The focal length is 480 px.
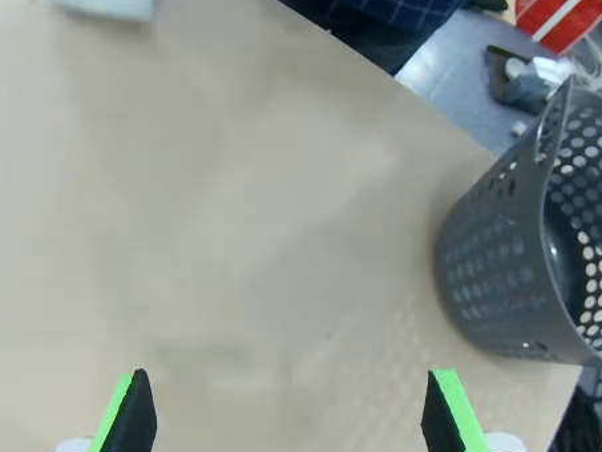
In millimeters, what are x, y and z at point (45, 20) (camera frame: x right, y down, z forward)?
(-303, -249, 486)

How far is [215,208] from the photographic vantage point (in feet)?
1.537

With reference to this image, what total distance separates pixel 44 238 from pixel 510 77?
6.051ft

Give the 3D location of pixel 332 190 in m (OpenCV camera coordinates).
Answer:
(0.033, -0.037, 0.503)

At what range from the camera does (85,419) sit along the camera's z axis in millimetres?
385

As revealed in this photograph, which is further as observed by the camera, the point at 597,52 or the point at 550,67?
the point at 597,52

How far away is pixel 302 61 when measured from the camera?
1.776 ft

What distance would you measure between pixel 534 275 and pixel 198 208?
0.310 m

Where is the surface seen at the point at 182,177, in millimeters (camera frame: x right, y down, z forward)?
(-117, -49, 470)

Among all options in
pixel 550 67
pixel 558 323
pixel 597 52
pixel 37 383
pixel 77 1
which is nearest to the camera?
pixel 558 323

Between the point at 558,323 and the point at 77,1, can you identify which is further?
the point at 77,1

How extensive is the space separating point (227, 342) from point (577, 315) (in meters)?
0.414

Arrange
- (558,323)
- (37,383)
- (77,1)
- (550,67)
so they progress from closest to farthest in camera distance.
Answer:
(558,323) → (37,383) → (77,1) → (550,67)

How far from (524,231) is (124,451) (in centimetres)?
30.7

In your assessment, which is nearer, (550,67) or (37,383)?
(37,383)

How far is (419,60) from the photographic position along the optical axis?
1703mm

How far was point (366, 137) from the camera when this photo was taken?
531 millimetres

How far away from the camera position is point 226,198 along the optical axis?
18.66 inches

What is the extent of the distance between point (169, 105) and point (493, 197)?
0.334 m

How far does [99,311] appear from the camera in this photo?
415mm

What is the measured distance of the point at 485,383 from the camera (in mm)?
482

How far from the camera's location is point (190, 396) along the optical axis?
41.3 cm

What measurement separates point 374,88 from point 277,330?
0.301 m
